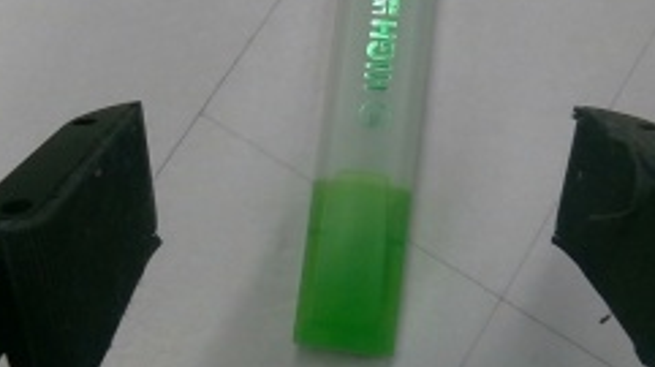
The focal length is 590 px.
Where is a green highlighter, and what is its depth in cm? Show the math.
Location: (365, 129)
Edge pixels: (324, 117), (421, 130)
Apparent size = sqrt((421 - 324)^2 + (130 - 117)^2) = 98 px
Real size ≈ 2.5 cm
Distance from the camera = focal length * real size / apparent size = 590 * 2.5 / 98 = 15.1 cm
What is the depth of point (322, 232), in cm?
14.0
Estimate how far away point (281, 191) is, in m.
0.154
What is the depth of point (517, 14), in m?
0.159
